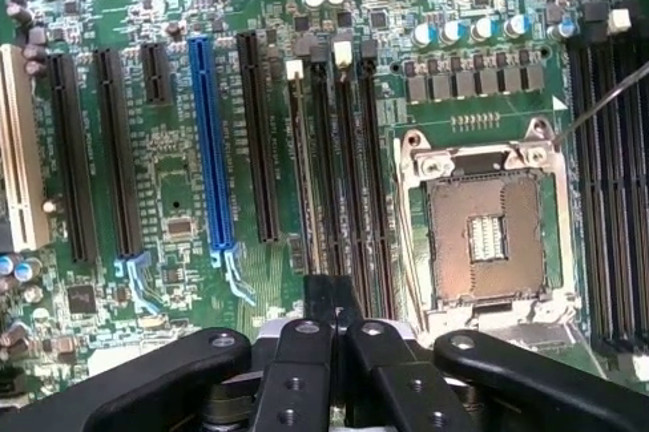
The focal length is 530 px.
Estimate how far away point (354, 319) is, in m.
0.130
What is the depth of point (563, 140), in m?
0.232
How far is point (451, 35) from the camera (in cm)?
22.2
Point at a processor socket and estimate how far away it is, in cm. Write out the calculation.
Location: (483, 238)
Endpoints: (398, 236), (571, 220)
Apparent size = √((571 − 398)² + (236 − 220)²) = 174 px
Real size ≈ 7.9 cm
Depth = focal length × real size ÷ apparent size = 530 × 7.9 ÷ 174 = 24.1 cm
